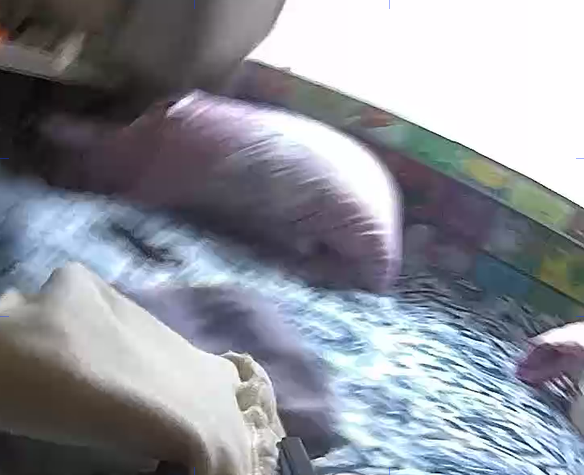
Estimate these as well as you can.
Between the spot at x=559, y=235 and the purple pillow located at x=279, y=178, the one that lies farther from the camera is the spot at x=559, y=235.
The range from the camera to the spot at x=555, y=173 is 167 cm.
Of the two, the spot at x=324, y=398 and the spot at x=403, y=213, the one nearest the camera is the spot at x=324, y=398.
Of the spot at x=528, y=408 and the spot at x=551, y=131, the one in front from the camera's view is the spot at x=528, y=408.
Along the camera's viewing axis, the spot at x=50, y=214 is 85 cm out.
